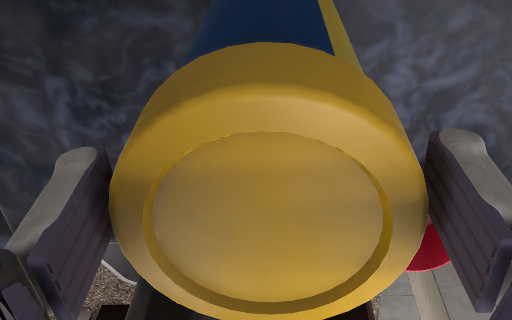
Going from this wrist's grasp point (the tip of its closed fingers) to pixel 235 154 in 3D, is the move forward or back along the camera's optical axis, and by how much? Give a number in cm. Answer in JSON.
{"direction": "back", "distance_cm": 2.9}

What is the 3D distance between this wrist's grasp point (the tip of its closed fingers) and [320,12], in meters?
0.071

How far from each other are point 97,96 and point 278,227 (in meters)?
0.252

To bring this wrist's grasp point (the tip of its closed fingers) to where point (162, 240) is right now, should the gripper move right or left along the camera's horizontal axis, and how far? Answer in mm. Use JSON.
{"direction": "left", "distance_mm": 29}

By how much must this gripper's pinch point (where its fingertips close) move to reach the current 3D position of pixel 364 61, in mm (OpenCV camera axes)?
(70, -71, 172)

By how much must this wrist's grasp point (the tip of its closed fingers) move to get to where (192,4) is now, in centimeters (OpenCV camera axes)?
(-4.4, -10.4, 15.4)

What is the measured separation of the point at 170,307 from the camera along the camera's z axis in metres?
1.028

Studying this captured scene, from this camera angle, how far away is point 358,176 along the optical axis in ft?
0.359

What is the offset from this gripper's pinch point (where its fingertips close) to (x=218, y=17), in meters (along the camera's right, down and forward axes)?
(-0.017, -0.057, 0.030)

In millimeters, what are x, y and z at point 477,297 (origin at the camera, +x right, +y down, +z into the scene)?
(51, 31, 104)

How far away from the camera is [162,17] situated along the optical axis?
0.296m

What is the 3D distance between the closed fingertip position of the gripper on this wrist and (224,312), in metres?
0.044

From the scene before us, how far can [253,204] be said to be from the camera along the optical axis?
11.6 centimetres

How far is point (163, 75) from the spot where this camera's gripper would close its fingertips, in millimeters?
206

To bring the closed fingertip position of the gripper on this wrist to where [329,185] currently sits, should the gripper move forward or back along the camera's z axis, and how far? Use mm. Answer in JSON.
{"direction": "back", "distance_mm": 25}

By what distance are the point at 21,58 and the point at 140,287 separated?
864 mm

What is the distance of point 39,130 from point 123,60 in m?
0.095

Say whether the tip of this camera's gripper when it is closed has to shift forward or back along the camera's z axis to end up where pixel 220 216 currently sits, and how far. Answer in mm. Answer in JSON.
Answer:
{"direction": "back", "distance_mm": 18}

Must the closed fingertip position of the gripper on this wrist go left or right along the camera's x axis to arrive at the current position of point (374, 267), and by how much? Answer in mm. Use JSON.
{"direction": "right", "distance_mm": 29}

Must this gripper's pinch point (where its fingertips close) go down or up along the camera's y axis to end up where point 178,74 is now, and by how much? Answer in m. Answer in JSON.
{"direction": "up", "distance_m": 0.027}
